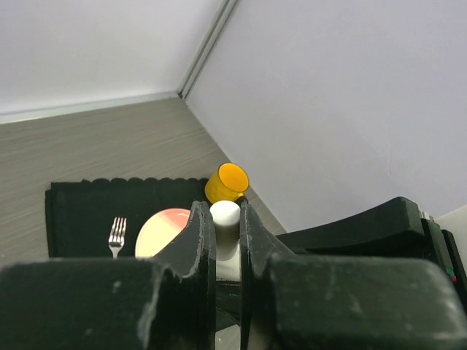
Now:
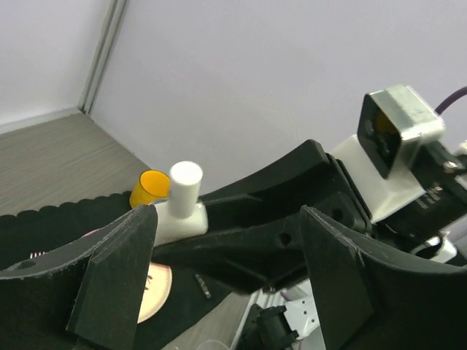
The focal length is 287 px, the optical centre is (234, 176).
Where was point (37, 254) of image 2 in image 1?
[120, 219]
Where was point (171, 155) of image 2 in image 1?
[252, 151]
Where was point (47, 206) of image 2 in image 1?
[135, 178]
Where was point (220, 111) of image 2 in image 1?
[310, 117]
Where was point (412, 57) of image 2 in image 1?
out of view
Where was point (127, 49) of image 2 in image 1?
[230, 42]
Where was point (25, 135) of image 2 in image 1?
[129, 111]
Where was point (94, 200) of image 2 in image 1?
[174, 180]
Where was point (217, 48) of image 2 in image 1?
[321, 51]
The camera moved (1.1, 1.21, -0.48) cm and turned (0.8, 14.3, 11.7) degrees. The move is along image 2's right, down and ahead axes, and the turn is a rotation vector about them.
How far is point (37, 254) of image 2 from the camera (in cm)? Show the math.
Same point in image 1: (120, 219)
Lens distortion: small
With the camera's turn undone = (120, 219) rotated by (-0.8, -14.3, -11.7) degrees = (40, 263)
Shift in y = 263 − 254 = 9 px, too small to triangulate
Depth ≈ 51.3 cm
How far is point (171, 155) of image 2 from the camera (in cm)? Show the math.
Same point in image 1: (252, 151)
Lens distortion: small
With the camera's turn undone = (252, 151) rotated by (-0.8, -14.3, -11.7) degrees = (175, 159)
Shift in x = 175 − 171 = 4 px, too small to triangulate
Depth ≈ 86.0 cm
